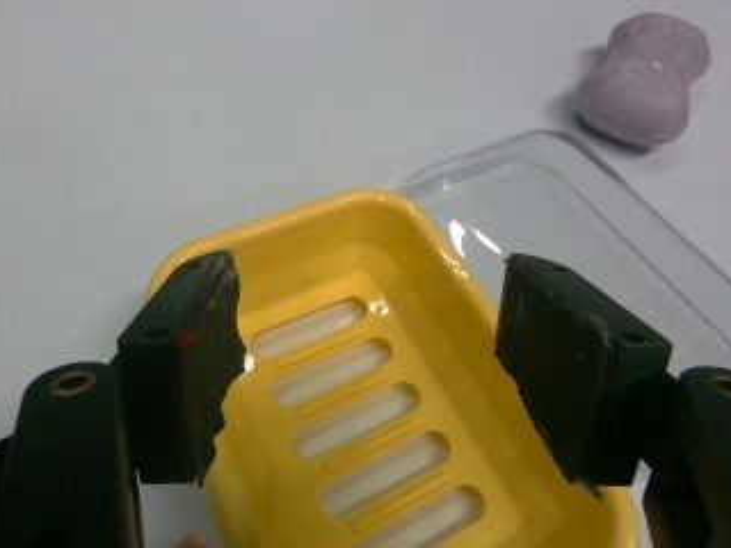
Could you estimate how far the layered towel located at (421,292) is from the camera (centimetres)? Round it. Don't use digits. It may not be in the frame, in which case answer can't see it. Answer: can't see it
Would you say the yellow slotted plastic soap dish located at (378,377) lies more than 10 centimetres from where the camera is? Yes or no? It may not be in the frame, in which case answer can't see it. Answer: yes
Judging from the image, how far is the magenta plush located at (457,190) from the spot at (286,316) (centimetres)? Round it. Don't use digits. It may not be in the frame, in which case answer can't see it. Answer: can't see it
